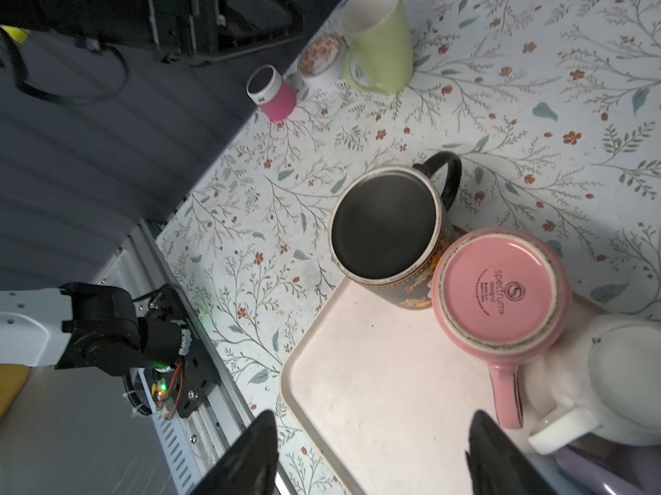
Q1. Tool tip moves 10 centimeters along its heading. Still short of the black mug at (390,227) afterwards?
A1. Yes.

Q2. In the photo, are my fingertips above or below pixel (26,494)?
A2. Above.

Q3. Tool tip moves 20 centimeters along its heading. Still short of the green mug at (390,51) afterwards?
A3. Yes.

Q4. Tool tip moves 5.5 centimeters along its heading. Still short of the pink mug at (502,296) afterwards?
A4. Yes.

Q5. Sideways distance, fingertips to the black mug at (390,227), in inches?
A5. Right 0.7 inches.

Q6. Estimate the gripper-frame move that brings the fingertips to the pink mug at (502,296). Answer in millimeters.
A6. Right 87 millimeters, down 23 millimeters, forward 101 millimeters.

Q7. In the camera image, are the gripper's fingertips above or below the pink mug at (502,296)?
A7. Below.

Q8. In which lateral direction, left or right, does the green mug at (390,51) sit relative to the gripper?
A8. Right.

